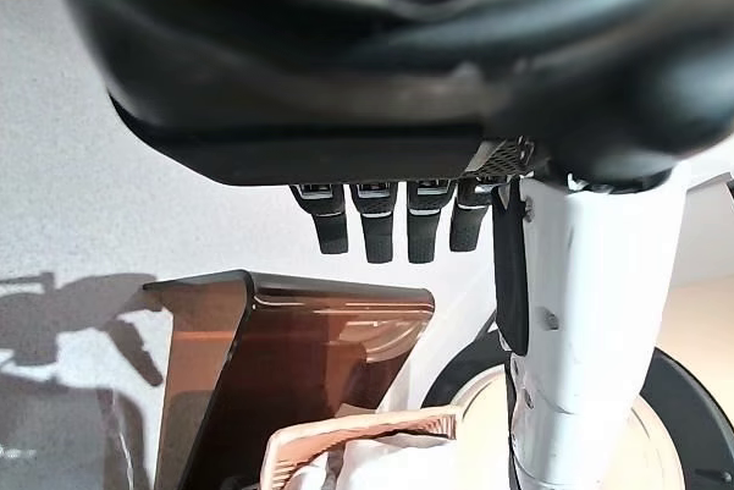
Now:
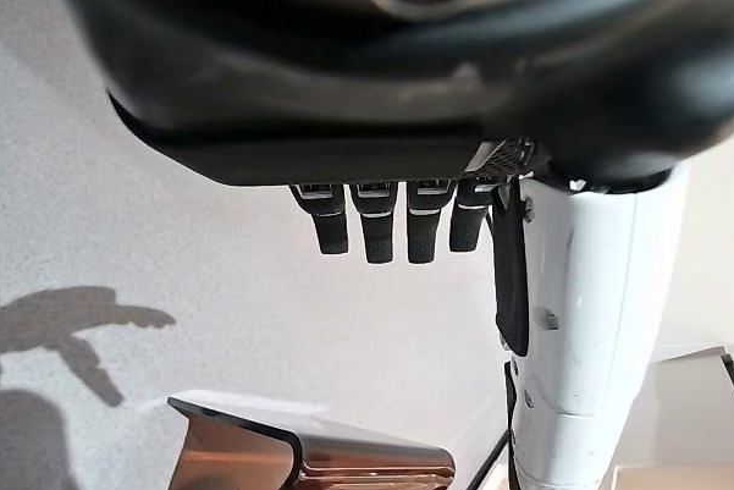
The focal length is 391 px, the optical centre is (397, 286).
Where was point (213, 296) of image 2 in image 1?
[162, 181]
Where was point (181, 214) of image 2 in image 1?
[100, 94]
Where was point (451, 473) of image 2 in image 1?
[431, 309]
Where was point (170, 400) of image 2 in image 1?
[144, 287]
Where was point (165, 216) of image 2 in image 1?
[82, 98]
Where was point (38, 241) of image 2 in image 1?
out of view
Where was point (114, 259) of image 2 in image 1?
[36, 150]
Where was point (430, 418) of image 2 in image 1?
[427, 285]
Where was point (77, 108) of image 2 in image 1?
out of view
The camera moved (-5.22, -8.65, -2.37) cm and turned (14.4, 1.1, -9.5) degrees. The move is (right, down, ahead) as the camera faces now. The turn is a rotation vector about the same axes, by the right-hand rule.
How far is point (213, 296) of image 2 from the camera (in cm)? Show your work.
Match in image 1: (162, 181)
Lens distortion: small
Corrected for the turn = (162, 181) rotated by (-14.4, -1.1, 9.5) degrees = (175, 244)
Parallax in y = 244 - 296 = -52 px
Pixels from centre = 244 - 286 = -42 px
Depth = (focal length * move down - pixels from centre * move ahead) / parallax = (391 * (-8.65) - (-42) * (-2.37)) / (-52) = (-3382.15 - 99.54) / (-52) = -3481.69 / (-52) = 67.0 cm
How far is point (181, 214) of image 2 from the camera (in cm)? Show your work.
Match in image 1: (100, 94)
Lens distortion: small
Corrected for the turn = (100, 94) rotated by (-14.4, -1.1, 9.5) degrees = (143, 161)
Parallax in y = 161 - 214 = -53 px
Pixels from centre = 161 - 286 = -125 px
Depth = (focal length * move down - pixels from centre * move ahead) / parallax = (391 * (-8.65) - (-125) * (-2.37)) / (-53) = (-3382.15 - 296.25) / (-53) = -3678.4 / (-53) = 69.4 cm
